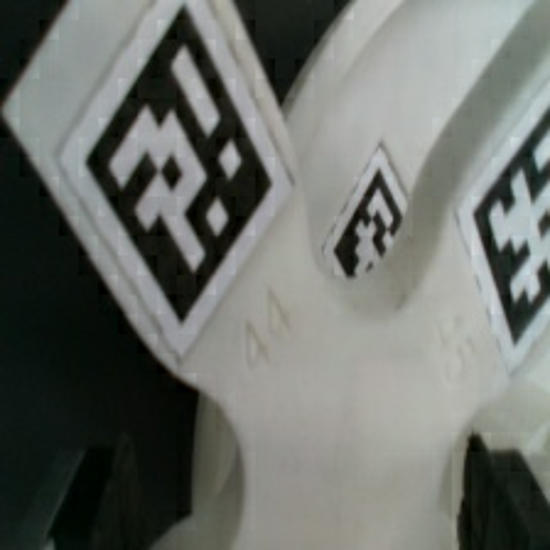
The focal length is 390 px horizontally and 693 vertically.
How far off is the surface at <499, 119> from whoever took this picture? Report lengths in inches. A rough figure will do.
3
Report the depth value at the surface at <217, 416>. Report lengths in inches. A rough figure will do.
4
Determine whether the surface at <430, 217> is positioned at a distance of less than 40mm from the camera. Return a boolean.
False
